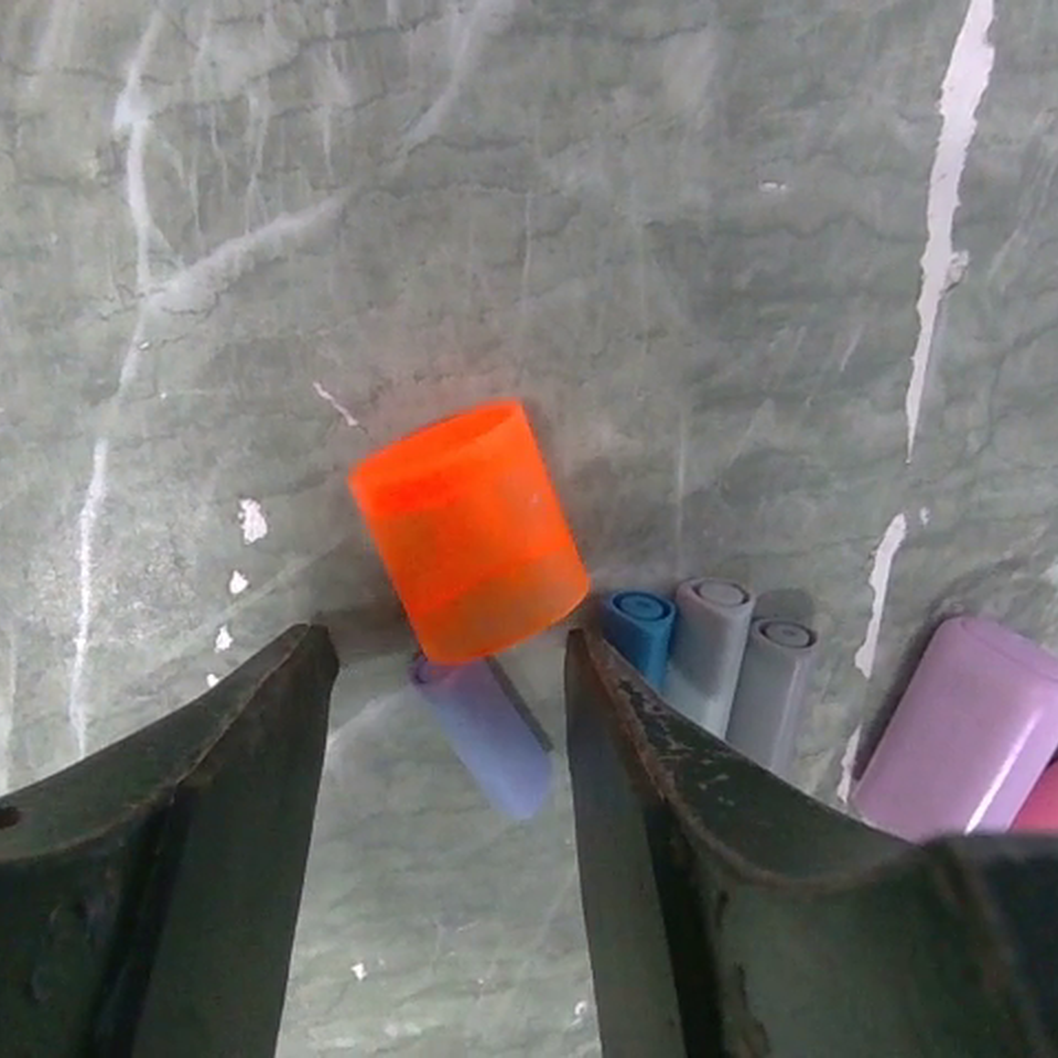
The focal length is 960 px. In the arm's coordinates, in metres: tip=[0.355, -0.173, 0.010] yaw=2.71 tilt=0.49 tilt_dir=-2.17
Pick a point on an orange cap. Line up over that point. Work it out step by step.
Orange cap: pixel (452, 490)
Spot straight below the gripper: (448, 646)
Gap right in the picture ≈ 0.001 m
Gap up in the picture ≈ 0.029 m
Picture right, in the arm's axes = (cos(yaw), sin(yaw)) = (cos(2.71), sin(2.71)) = (-0.908, 0.418)
Picture up, in the arm's axes = (-sin(yaw), cos(yaw)) = (-0.418, -0.908)
Move = gap right × picture right + gap up × picture up = 0.001 × (-0.908, 0.418) + 0.029 × (-0.418, -0.908) = (-0.013, -0.026) m
New position = tip + move = (0.355, -0.173) + (-0.013, -0.026) = (0.342, -0.199) m
Length of the move = √((-0.013)² + (-0.026)²) = 0.029 m
Already lined up (within 0.02 m)? 0.029 ≥ 0.02, so no
